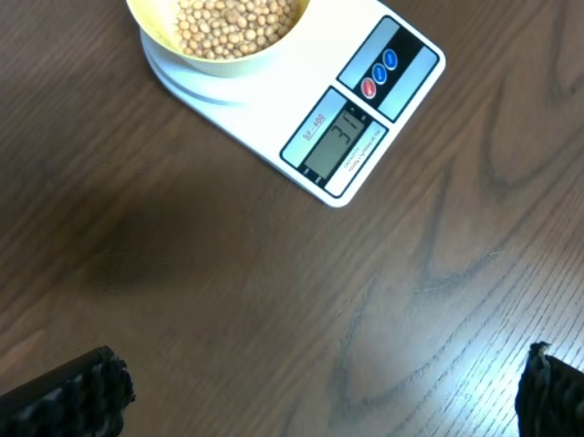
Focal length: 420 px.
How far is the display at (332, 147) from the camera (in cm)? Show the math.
Real span ≈ 5.1 cm
Opposite edges: (315, 170), (355, 117)
Apparent span = √((355 - 315)² + (170 - 117)²) = 66 px
Distance = focal length · real span / apparent span = 420 · 5.1 / 66 = 32.5 cm
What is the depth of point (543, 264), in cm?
32.4
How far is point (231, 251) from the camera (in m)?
0.32
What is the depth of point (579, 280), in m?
0.32
